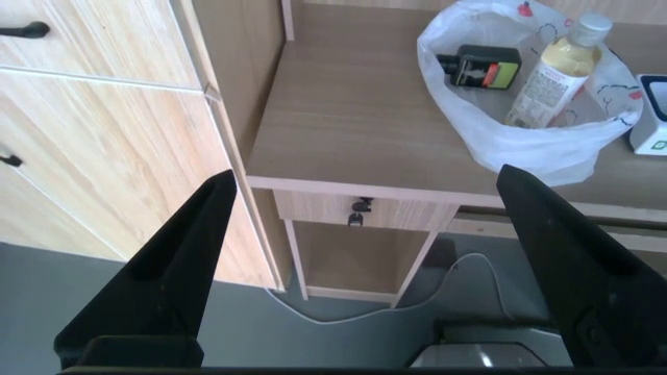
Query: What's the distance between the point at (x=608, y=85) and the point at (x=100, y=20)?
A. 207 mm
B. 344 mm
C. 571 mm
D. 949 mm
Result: C
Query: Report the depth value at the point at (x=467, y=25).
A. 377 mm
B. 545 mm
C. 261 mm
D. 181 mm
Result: B
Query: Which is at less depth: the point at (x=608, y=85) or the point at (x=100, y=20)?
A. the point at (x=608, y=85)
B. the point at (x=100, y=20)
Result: B
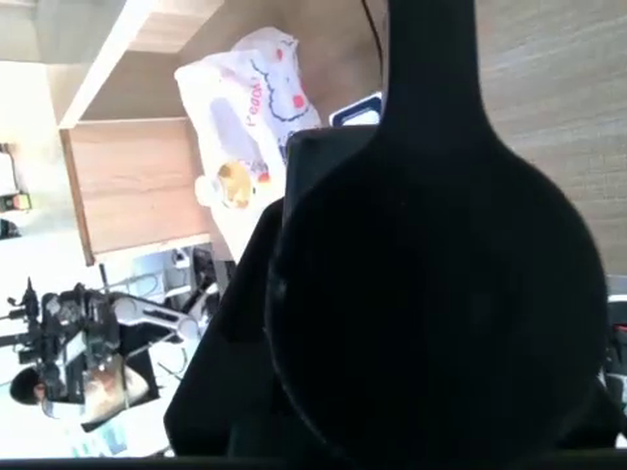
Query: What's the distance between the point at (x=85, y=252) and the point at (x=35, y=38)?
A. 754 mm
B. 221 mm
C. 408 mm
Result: C
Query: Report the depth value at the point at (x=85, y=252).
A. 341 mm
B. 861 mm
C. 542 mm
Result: B
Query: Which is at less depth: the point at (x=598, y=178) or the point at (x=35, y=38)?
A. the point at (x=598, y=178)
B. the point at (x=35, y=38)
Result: A
